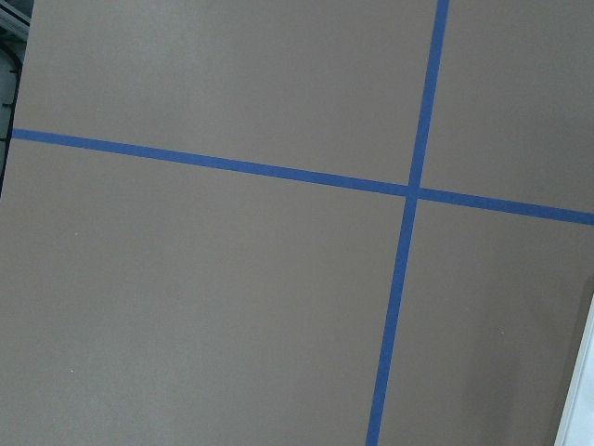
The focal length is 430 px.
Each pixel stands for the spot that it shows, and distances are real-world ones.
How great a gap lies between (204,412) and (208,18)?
0.364m

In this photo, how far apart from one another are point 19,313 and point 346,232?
32.7cm

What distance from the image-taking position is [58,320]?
16.28 inches

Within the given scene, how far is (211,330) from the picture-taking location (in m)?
0.394

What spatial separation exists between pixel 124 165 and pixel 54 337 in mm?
179

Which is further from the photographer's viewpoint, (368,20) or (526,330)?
(368,20)

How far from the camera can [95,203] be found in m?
0.412

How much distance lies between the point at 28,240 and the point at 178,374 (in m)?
0.198

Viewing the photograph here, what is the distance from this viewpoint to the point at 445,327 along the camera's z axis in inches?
14.48

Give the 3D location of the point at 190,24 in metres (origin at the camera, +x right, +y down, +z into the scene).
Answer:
(-0.100, -0.189, 0.406)

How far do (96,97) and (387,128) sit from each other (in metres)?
0.278

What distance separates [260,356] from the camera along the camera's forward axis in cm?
38.8

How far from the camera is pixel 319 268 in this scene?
15.09 inches

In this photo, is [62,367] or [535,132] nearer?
[535,132]

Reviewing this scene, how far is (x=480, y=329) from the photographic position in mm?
364

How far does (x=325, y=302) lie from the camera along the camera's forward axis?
0.382 m

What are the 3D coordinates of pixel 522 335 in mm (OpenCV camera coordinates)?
(188, 92, 359)

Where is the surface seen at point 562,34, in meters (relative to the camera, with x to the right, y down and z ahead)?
(0.224, -0.161, 0.362)

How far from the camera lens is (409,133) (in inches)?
14.82

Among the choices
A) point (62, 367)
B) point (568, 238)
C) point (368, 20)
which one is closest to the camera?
point (568, 238)

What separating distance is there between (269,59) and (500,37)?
0.201 meters

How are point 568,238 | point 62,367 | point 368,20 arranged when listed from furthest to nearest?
point 62,367, point 368,20, point 568,238

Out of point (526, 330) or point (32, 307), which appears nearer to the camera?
point (526, 330)
